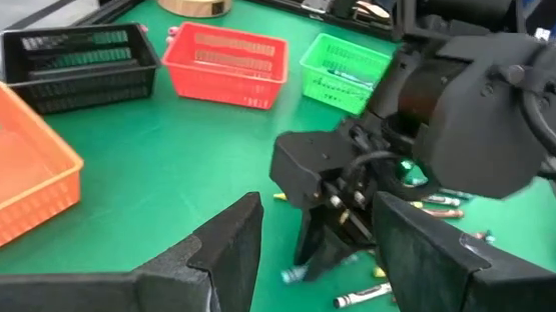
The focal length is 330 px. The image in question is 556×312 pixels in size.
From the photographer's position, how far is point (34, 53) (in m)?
0.403

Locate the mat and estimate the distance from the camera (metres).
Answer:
(285, 304), 0.278 metres

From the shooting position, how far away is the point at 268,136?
0.417 m

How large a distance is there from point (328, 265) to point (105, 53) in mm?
399

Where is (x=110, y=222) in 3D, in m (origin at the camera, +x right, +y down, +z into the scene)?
(-0.155, 0.062, 0.304)

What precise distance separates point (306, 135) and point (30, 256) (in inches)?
9.81

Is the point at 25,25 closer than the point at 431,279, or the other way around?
the point at 431,279

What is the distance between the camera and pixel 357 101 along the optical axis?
455 mm

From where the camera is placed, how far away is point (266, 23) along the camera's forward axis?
61.6cm

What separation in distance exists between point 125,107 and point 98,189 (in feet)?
0.407

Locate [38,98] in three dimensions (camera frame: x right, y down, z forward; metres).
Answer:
(-0.255, -0.062, 0.350)

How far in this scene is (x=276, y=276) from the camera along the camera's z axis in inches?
11.60

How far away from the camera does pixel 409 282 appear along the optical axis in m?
0.080

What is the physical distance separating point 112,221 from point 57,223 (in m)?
0.046

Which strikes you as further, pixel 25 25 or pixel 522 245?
pixel 25 25

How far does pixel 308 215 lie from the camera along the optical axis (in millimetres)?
262

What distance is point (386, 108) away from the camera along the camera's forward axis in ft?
0.774

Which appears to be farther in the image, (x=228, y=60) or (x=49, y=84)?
(x=228, y=60)
